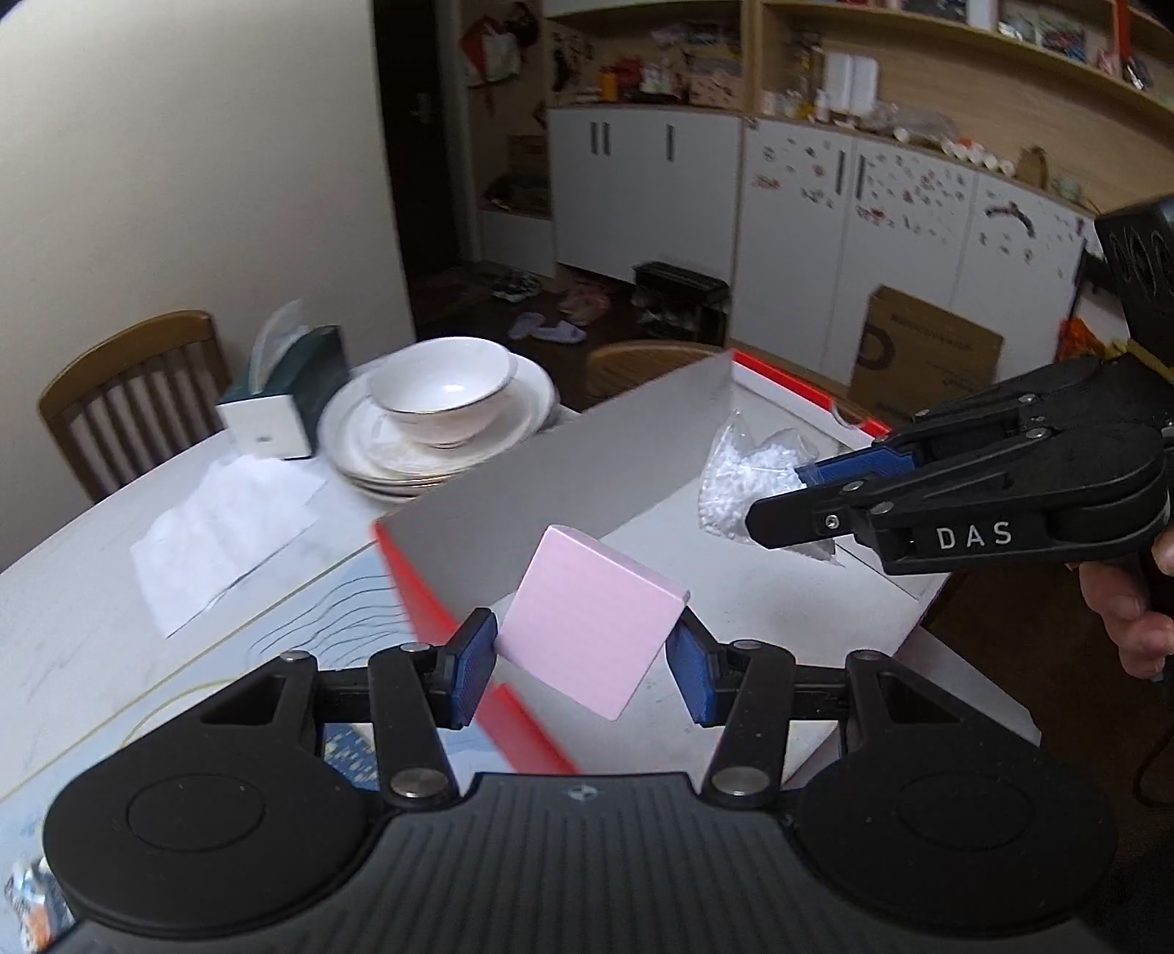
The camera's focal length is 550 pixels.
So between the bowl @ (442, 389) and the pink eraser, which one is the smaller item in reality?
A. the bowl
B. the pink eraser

B. the pink eraser

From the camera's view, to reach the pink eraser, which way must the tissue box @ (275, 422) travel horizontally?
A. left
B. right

B. right

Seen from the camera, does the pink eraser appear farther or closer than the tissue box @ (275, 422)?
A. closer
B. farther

A. closer

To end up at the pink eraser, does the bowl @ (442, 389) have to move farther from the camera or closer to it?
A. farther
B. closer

B. closer

